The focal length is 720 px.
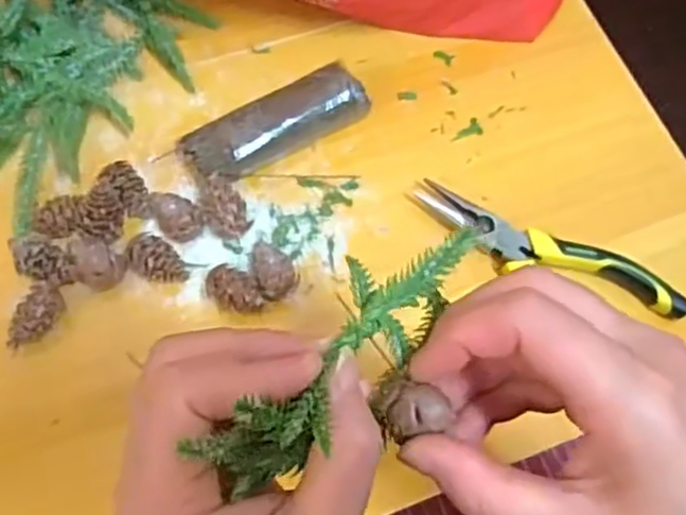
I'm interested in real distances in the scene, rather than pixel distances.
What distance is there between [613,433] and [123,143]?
347mm

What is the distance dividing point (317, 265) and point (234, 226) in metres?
0.052

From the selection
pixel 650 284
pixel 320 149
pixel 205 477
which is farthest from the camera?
pixel 320 149

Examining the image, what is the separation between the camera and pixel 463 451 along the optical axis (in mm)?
211

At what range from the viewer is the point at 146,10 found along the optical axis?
0.461 metres

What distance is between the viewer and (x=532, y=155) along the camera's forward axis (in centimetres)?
44.9

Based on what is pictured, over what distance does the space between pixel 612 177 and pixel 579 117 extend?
0.044m

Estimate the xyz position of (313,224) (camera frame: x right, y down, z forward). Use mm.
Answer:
(-17, -19, 421)

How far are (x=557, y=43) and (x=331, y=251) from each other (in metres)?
0.215

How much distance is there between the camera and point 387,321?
0.712ft

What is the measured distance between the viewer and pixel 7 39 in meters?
0.425

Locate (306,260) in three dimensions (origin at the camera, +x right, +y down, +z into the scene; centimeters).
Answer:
(-2.1, 0.2, 41.3)

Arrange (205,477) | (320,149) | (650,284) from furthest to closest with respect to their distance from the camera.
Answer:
1. (320,149)
2. (650,284)
3. (205,477)

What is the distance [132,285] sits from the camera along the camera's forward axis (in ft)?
1.334

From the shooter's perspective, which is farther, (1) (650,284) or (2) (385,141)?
(2) (385,141)

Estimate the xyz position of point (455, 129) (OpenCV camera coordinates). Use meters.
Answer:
(0.071, -0.081, 0.452)

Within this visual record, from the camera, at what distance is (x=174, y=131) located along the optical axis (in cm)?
44.9

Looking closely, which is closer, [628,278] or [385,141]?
[628,278]

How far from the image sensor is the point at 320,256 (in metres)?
0.414

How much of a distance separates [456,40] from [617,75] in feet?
0.353

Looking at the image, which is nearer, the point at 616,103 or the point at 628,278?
the point at 628,278

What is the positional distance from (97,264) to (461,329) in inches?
9.87

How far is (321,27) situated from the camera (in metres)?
0.476
